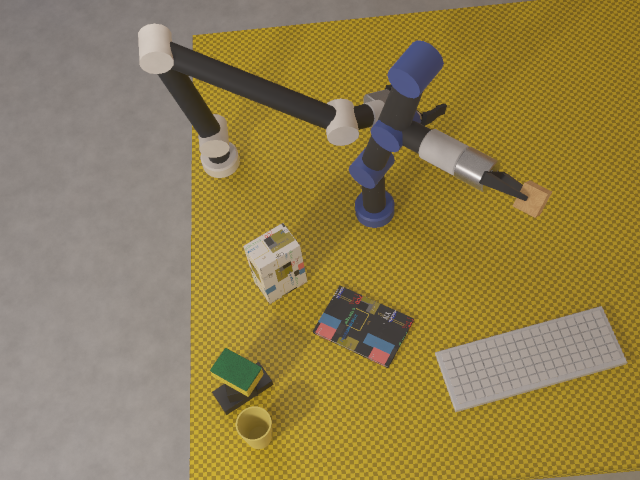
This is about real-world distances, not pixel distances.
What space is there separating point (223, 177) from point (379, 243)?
401 millimetres

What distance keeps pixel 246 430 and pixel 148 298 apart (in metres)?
1.05

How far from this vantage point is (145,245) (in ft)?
10.00

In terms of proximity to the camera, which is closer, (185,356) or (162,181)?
(185,356)

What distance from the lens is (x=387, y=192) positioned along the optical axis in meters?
2.22

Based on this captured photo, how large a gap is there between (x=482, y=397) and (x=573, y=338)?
0.23 metres

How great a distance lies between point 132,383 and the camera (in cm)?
282.6

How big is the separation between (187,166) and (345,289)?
1.19 meters

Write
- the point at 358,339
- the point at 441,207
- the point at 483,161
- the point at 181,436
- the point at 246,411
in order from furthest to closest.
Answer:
the point at 181,436
the point at 441,207
the point at 358,339
the point at 246,411
the point at 483,161

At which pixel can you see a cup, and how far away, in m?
[254,427], 2.005 m

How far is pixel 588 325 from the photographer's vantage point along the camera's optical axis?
80.36 inches

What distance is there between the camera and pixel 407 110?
5.862 feet

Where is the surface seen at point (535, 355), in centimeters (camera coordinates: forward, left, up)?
(202.2, -43.4, -23.3)

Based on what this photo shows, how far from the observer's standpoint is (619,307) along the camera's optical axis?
2.07 metres

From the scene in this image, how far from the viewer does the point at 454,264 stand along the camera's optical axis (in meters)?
2.15

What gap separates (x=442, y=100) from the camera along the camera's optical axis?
2373 mm

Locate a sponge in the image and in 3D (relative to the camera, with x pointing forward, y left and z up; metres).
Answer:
(236, 372), at (1.968, 0.164, -0.260)

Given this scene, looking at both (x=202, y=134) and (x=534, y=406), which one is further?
(x=202, y=134)

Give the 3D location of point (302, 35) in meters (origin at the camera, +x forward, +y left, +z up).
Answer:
(2.508, 0.044, 0.511)
